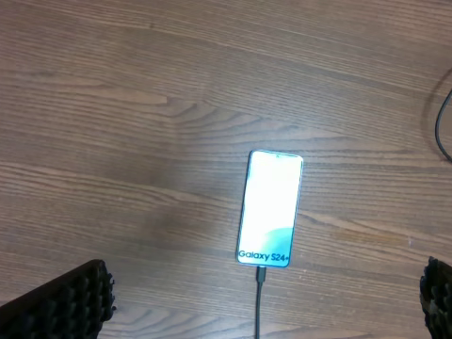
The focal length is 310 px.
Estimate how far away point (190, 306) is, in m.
0.41
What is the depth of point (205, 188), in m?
0.42
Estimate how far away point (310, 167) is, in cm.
44.4
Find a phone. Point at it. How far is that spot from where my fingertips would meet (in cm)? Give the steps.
Where the fingertips would meet: pixel (254, 278), depth ~ 9.5 cm
Phone: pixel (270, 202), depth ~ 42.6 cm
Ahead = object depth - fingertip depth = 42.6 - 9.5 = 33.1 cm
Right of the fingertips ~ 1.9 cm
Down from the fingertips ~ 1.2 cm
Distance = sqrt(ahead**2 + right**2 + down**2) = sqrt(33.1**2 + 1.9**2 + 1.2**2) = 33.2 cm
